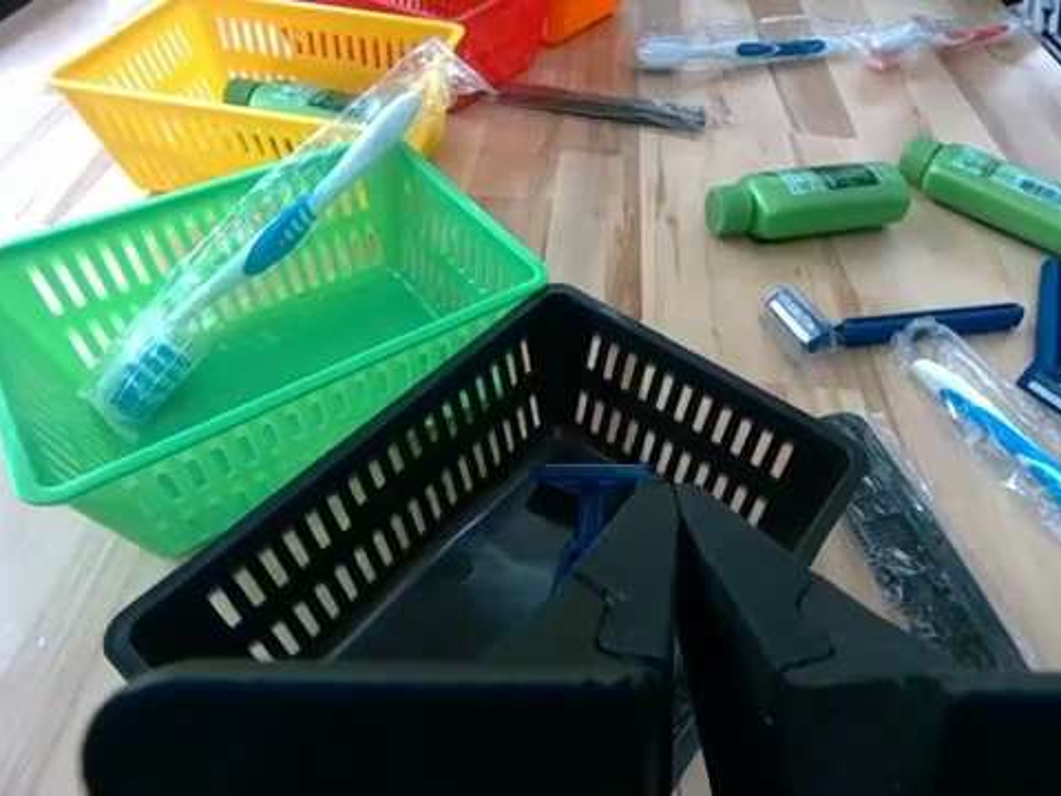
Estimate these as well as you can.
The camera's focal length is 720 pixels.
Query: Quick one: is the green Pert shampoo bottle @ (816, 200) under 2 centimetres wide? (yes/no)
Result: No.
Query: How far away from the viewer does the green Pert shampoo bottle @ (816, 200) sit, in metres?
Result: 0.341
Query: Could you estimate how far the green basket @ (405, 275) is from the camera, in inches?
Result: 12.2
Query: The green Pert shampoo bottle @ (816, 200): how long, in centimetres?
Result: 10.1
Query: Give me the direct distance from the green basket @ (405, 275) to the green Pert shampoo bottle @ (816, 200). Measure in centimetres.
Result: 19.5
